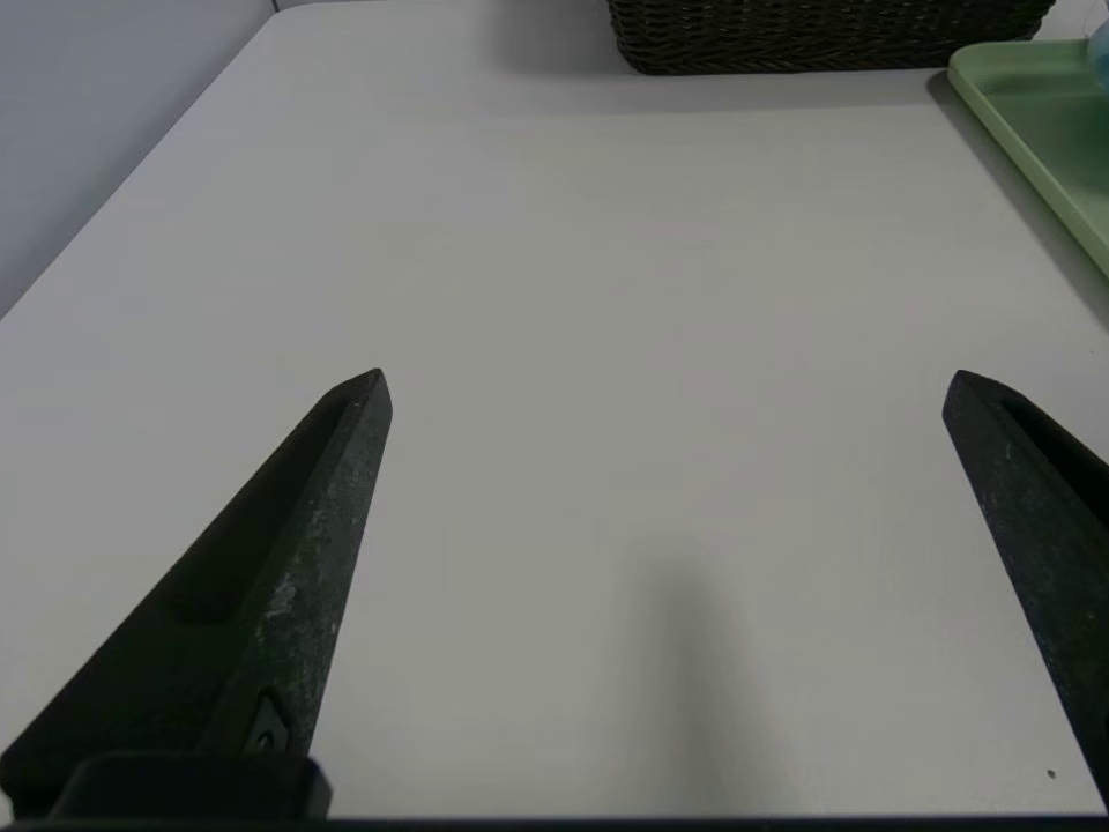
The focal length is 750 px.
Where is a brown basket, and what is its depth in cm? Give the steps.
Location: (683, 36)
Edges: (617, 36), (1028, 36)
Span in the image = 1028 - 617 = 411 px
Real span: about 22.7 cm
Distance = focal length * real span / span in the image = 750 * 22.7 / 411 = 41.4 cm
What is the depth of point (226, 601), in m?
0.075
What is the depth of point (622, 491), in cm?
22.3
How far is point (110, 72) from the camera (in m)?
0.384
